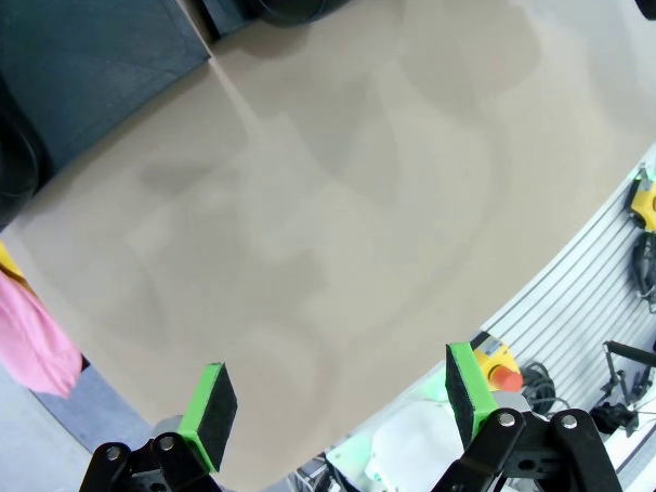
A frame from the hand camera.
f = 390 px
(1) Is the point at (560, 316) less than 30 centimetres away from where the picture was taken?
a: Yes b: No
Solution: b
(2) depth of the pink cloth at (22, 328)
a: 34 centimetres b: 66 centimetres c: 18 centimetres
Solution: b
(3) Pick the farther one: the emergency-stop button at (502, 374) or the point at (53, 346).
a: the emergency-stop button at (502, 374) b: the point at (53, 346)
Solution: b
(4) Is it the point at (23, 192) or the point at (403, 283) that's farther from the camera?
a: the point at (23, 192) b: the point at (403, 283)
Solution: b
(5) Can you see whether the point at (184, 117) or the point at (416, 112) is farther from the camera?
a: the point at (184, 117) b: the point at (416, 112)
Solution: b
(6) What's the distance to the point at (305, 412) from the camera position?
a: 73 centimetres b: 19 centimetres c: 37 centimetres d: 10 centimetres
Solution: c
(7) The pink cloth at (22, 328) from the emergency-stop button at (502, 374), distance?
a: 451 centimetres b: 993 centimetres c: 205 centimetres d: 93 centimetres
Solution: d
